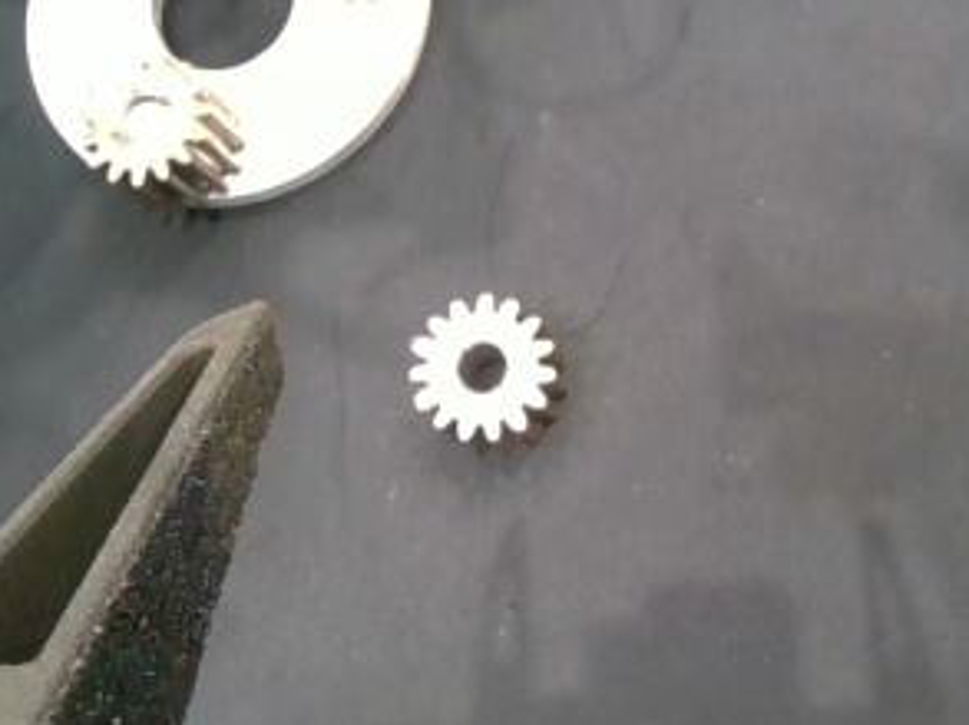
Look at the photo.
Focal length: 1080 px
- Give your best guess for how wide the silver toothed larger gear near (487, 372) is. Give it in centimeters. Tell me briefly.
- 4.1 cm wide.
